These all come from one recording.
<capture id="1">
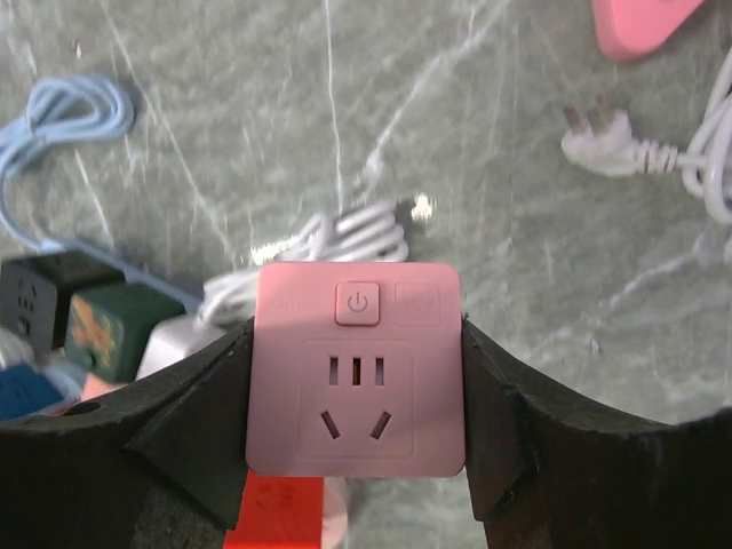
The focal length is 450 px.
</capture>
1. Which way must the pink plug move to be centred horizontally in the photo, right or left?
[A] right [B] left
B
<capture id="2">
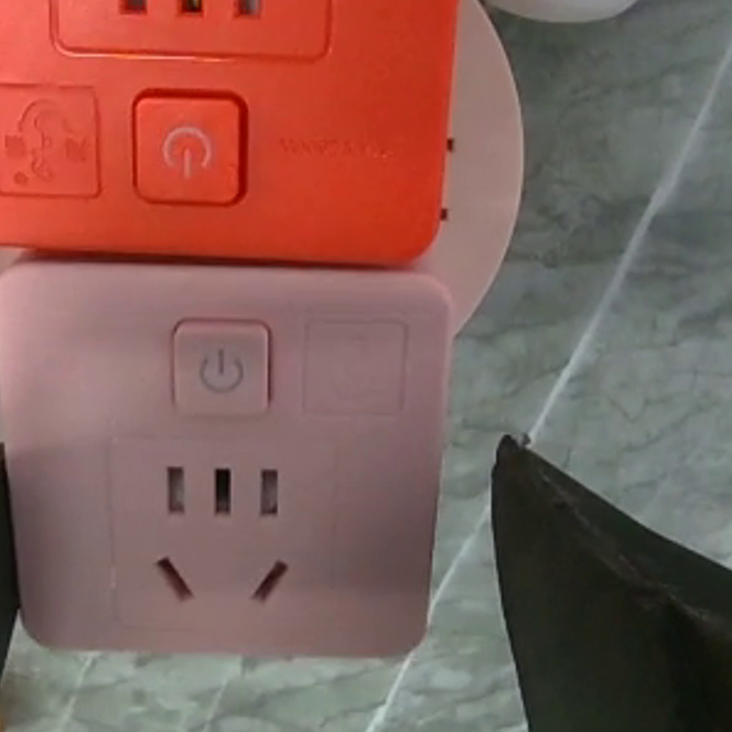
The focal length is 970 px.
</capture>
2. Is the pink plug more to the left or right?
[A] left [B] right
A
